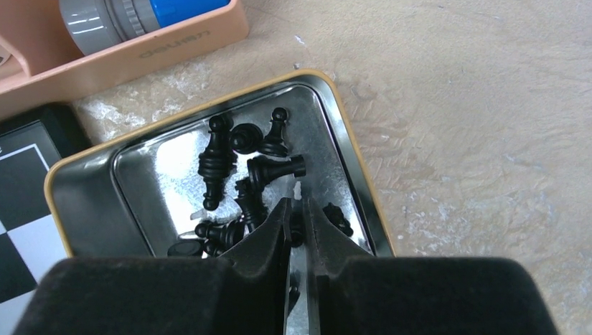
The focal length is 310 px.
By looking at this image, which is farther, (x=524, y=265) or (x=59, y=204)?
(x=524, y=265)

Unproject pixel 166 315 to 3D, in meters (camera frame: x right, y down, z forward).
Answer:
(-0.013, 0.014, 0.030)

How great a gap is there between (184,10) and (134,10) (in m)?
0.02

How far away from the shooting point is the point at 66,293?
3.2 centimetres

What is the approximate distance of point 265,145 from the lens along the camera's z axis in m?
0.15

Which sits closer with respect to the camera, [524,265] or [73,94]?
[73,94]

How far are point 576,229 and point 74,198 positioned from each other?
26.3cm

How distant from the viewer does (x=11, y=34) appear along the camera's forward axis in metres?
0.11

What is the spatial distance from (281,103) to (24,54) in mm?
102

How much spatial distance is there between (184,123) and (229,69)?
0.04m

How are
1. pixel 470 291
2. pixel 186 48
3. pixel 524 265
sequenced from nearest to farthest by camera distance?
pixel 470 291 → pixel 186 48 → pixel 524 265

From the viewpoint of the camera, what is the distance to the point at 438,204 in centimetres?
17.4

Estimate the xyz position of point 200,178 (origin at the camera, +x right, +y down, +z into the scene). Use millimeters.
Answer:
(-50, 6, 163)

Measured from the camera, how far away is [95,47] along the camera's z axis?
4.94 inches

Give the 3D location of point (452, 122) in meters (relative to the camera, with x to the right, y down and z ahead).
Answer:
(0.085, -0.025, 0.167)

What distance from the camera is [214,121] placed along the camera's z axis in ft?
0.50

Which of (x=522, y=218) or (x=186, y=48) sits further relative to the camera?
(x=522, y=218)

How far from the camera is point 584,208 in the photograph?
17.8 cm

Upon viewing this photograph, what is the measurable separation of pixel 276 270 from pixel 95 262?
49 mm

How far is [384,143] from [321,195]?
0.143 ft

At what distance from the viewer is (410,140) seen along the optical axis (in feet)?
0.55

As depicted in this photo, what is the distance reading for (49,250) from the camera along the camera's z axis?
0.498 ft

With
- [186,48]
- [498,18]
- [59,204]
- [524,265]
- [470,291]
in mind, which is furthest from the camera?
[524,265]
